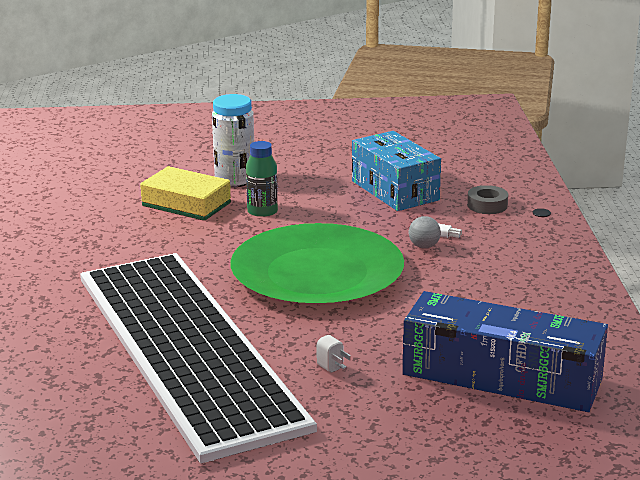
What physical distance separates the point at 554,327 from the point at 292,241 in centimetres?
45.0

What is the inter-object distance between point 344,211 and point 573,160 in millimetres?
1634

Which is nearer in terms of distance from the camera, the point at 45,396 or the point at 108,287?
the point at 45,396

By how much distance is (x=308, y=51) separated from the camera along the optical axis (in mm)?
4442

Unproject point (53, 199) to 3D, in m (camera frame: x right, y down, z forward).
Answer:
(-0.385, -0.058, 1.931)

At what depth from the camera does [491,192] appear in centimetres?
191.0

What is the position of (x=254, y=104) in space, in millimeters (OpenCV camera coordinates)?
(-111, -230, 2273)

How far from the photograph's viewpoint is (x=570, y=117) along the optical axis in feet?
10.968

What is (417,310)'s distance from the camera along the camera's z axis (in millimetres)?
1488

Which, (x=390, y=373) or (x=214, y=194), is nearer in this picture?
(x=390, y=373)

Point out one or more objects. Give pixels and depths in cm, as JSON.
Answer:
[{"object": "box", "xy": [505, 350], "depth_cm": 143.8}, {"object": "bottle", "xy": [261, 180], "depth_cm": 185.0}]

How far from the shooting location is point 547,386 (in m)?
1.437

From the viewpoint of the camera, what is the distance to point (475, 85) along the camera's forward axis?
2792mm

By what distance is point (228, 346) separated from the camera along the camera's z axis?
1.532 metres

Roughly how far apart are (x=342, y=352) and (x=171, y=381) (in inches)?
7.61

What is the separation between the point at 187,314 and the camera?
1.597 m

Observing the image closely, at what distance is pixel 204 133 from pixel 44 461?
2.939 ft

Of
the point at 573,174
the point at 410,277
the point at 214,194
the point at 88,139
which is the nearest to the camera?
the point at 410,277
